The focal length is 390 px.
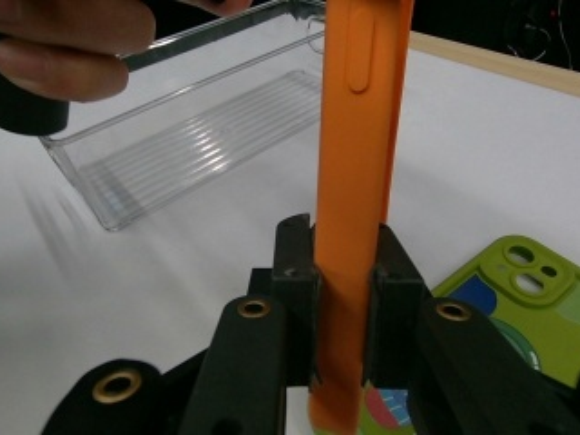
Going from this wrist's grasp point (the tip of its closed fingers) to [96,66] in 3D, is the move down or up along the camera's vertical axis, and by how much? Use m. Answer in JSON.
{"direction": "up", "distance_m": 0.060}

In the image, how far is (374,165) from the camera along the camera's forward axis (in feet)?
0.236

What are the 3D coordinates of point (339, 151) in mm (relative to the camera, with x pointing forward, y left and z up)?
(72, -9, 12)

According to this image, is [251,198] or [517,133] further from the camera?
[517,133]

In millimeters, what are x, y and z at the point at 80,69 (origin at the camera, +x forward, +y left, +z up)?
(129, 69, 49)

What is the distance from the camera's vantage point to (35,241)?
0.271 m

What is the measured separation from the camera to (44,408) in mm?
185

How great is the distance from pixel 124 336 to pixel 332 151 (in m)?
0.183

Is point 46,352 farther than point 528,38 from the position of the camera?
No

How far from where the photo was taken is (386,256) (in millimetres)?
83

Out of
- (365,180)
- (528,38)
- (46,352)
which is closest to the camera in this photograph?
(365,180)

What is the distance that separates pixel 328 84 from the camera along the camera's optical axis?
0.227 feet

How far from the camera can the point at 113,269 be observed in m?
0.244

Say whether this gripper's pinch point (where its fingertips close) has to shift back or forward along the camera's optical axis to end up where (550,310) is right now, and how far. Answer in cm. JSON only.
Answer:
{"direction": "forward", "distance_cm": 6.8}

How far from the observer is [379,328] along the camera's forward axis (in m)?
0.076

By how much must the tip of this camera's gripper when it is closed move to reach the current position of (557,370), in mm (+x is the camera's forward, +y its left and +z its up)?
(49, -102, -55)

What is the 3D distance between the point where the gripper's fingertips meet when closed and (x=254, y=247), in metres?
0.136

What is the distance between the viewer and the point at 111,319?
0.217 m

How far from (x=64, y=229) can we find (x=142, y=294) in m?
0.096

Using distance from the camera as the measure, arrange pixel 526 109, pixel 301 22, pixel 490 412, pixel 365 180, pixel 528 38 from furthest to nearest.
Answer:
pixel 528 38 > pixel 301 22 > pixel 526 109 > pixel 365 180 > pixel 490 412

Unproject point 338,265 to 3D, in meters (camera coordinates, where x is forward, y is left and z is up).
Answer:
(0.079, -0.010, -0.010)

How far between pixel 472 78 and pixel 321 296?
0.360 m

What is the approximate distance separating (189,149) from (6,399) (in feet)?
0.691

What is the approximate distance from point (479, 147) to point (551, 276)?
12.5 centimetres

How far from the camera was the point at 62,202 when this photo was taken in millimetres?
301

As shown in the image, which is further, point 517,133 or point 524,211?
point 517,133
